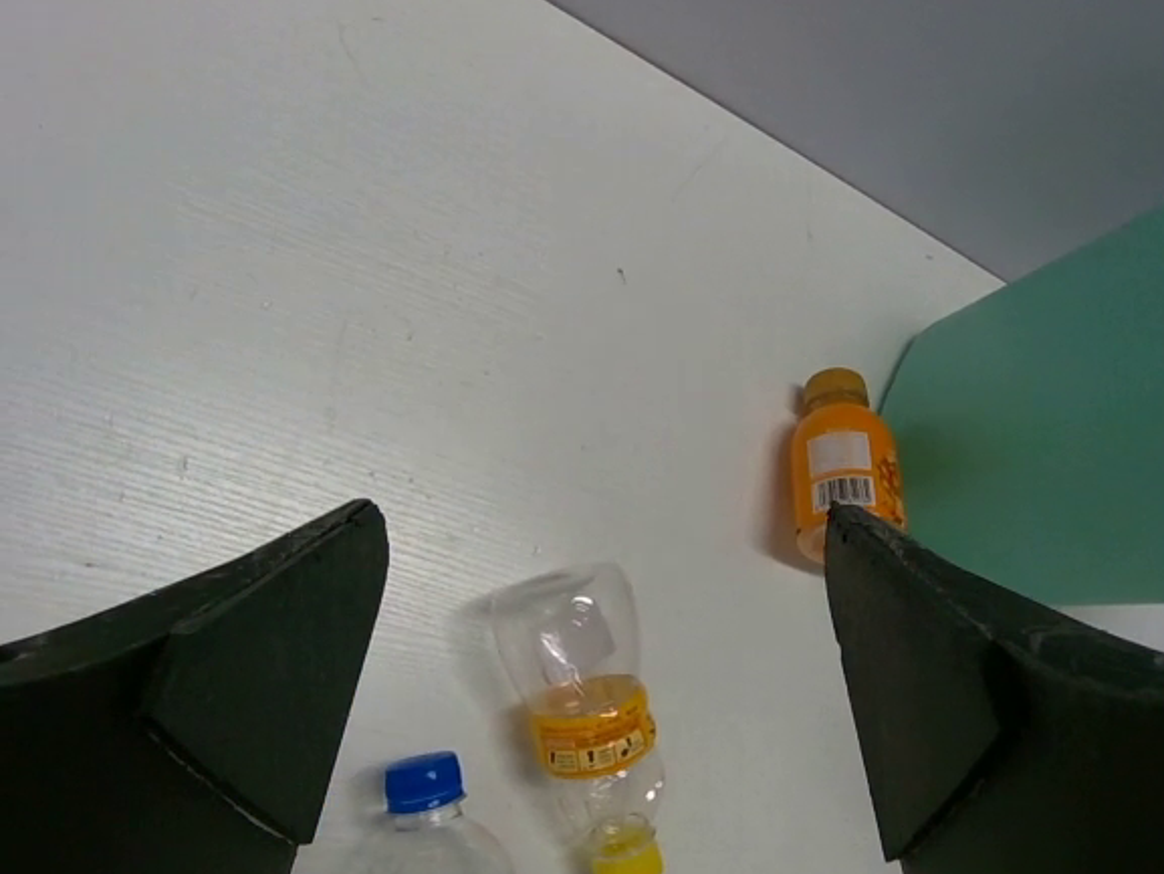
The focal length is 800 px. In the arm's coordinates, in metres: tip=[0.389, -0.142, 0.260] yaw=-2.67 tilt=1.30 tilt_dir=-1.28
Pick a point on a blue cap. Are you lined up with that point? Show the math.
Blue cap: at (424, 782)
Where the gripper would land if lowered straight down: (321, 636)
Offset right in the picture ≈ 0.038 m
Offset up in the picture ≈ -0.058 m
Picture right, in the arm's axes = (cos(yaw), sin(yaw)) = (cos(-2.67), sin(-2.67)) = (-0.891, -0.454)
Picture up, in the arm's axes = (-sin(yaw), cos(yaw)) = (0.454, -0.891)
Move = offset right × picture right + offset up × picture up = 0.038 × (-0.891, -0.454) + (-0.058) × (0.454, -0.891) = (-0.060, 0.034) m
Target = tip + move = (0.389, -0.142) + (-0.060, 0.034) = (0.329, -0.108) m
Distance to move = √((-0.060)² + 0.034²) = 0.069 m
Lined up (within 0.02 m)? 0.069 ≥ 0.02, so no
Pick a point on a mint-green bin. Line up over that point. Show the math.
Mint-green bin: at (1092, 422)
Where the gripper would land if lowered straight down: (321, 636)
Offset right in the picture ≈ 0.327 m
Offset up in the picture ≈ 0.109 m
Picture right, in the arm's axes = (cos(yaw), sin(yaw)) = (cos(-2.67), sin(-2.67)) = (-0.891, -0.454)
Picture up, in the arm's axes = (-sin(yaw), cos(yaw)) = (0.454, -0.891)
Move = offset right × picture right + offset up × picture up = 0.327 × (-0.891, -0.454) + 0.109 × (0.454, -0.891) = (-0.242, -0.246) m
Target = tip + move = (0.389, -0.142) + (-0.242, -0.246) = (0.147, -0.388) m
Distance to move = √((-0.242)² + (-0.246)²) = 0.345 m
Lined up already (within 0.02 m)? 0.345 ≥ 0.02, so no
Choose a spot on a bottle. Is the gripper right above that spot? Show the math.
Bottle: at (561, 624)
Where the gripper would land if lowered straight down: (321, 636)
Offset right in the picture ≈ 0.101 m
Offset up in the picture ≈ 0.009 m
Picture right, in the arm's axes = (cos(yaw), sin(yaw)) = (cos(-2.67), sin(-2.67)) = (-0.891, -0.454)
Picture up, in the arm's axes = (-sin(yaw), cos(yaw)) = (0.454, -0.891)
Move = offset right × picture right + offset up × picture up = 0.101 × (-0.891, -0.454) + 0.009 × (0.454, -0.891) = (-0.086, -0.054) m
Target = tip + move = (0.389, -0.142) + (-0.086, -0.054) = (0.303, -0.196) m
Distance to move = √((-0.086)² + (-0.054)²) = 0.102 m
Lined up (within 0.02 m)? 0.102 ≥ 0.02, so no
